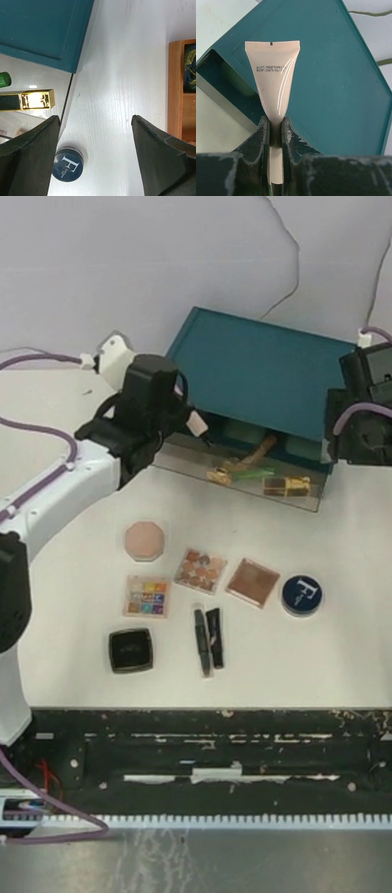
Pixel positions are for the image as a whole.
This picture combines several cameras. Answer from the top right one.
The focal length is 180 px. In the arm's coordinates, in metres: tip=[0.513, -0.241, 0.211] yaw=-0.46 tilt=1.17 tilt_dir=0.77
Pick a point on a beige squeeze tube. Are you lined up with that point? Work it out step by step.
Beige squeeze tube: at (275, 78)
Where the gripper would land if it went straight down: (207, 124)
Offset right in the image ~ -0.020 m, after correcting for the viewing angle (in raw pixels, the point is right of the landing spot)
Offset up in the image ~ 0.028 m
Image right, in the arm's axes = (cos(yaw), sin(yaw)) = (cos(-0.46), sin(-0.46)) = (0.896, -0.444)
Image up, in the arm's axes = (-sin(yaw), cos(yaw)) = (0.444, 0.896)
Move = offset right * image right + offset up * image up = -0.020 * (0.896, -0.444) + 0.028 * (0.444, 0.896) = (-0.005, 0.034) m
Goal = tip + move = (0.513, -0.241) + (-0.005, 0.034) = (0.508, -0.207) m
Distance to move = sqrt((-0.005)**2 + 0.034**2) = 0.034 m
Lined up (within 0.02 m)? 0.034 >= 0.02, so no
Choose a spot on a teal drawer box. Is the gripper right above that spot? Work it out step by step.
Teal drawer box: at (340, 90)
Where the gripper would land if it went straight down: (207, 124)
Offset right in the image ~ 0.140 m
Offset up in the image ~ 0.048 m
Image right, in the arm's axes = (cos(yaw), sin(yaw)) = (cos(-0.46), sin(-0.46)) = (0.896, -0.444)
Image up, in the arm's axes = (-sin(yaw), cos(yaw)) = (0.444, 0.896)
Move = offset right * image right + offset up * image up = 0.140 * (0.896, -0.444) + 0.048 * (0.444, 0.896) = (0.147, -0.019) m
Goal = tip + move = (0.513, -0.241) + (0.147, -0.019) = (0.660, -0.260) m
Distance to move = sqrt(0.147**2 + (-0.019)**2) = 0.148 m
Lined up (within 0.02 m)? 0.148 >= 0.02, so no
